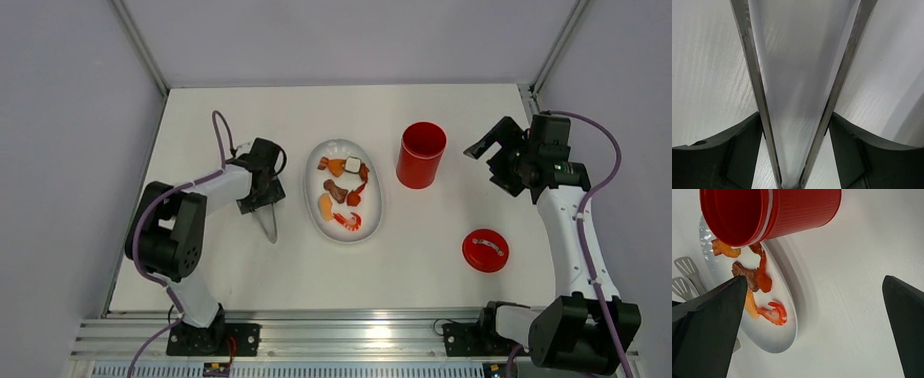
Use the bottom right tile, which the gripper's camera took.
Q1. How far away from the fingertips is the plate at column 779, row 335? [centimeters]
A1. 35.1 cm

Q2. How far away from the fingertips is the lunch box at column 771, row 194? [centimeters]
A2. 11.3 cm

